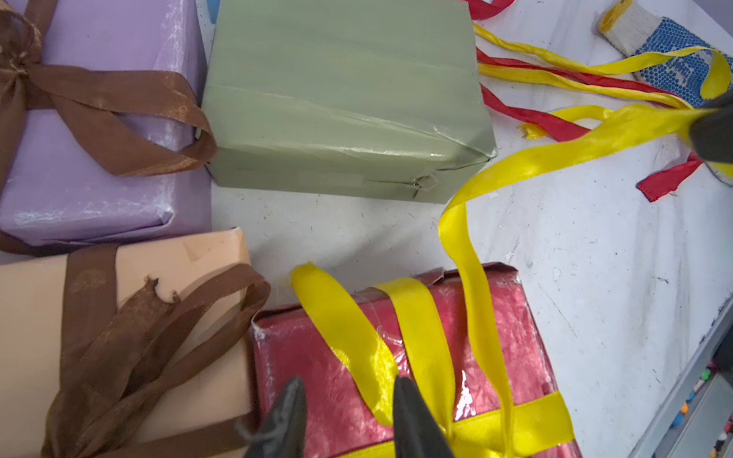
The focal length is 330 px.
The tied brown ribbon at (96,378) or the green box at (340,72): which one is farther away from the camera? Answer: green box
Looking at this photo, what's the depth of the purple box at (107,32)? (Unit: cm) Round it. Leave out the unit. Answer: 16
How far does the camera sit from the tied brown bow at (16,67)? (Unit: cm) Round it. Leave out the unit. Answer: 14
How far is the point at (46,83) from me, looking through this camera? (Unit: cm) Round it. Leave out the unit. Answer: 14
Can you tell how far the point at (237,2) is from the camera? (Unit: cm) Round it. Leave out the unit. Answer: 20
